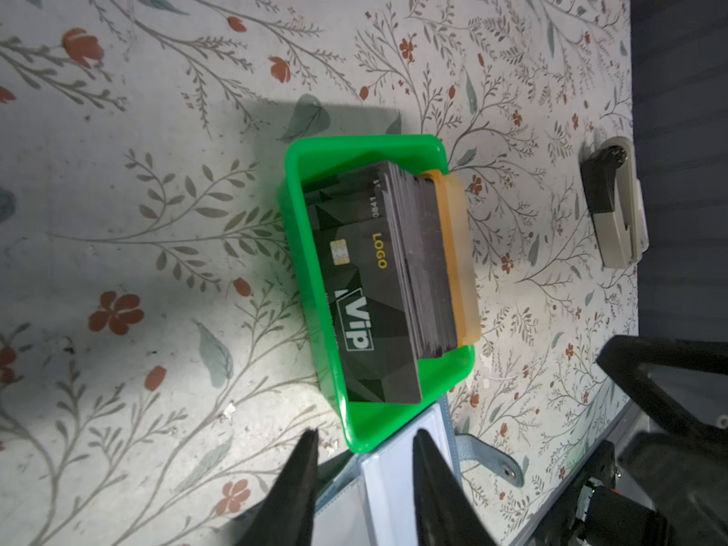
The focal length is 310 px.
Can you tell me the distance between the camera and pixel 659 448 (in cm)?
8.9

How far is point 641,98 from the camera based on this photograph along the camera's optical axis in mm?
498

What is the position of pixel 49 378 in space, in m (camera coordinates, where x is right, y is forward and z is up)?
(-0.114, 0.110, -0.036)

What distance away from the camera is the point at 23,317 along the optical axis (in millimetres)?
106

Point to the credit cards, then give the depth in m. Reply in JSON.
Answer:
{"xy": [381, 283], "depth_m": 0.143}

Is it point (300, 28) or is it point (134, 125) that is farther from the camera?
point (300, 28)

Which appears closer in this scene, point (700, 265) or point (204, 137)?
point (204, 137)

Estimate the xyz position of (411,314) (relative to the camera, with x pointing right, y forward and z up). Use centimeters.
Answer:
(2.3, 14.6, -1.9)

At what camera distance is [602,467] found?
0.398m

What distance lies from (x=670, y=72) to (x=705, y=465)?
2.070 ft

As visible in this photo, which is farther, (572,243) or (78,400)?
(572,243)

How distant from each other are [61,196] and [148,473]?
10.8 cm

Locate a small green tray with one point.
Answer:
[295, 237]

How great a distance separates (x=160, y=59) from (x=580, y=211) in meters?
0.420

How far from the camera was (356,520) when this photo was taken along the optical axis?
0.176m

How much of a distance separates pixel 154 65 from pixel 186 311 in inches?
3.81

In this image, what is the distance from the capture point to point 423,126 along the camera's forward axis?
8.49 inches

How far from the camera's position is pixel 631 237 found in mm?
395

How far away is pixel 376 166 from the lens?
139 millimetres
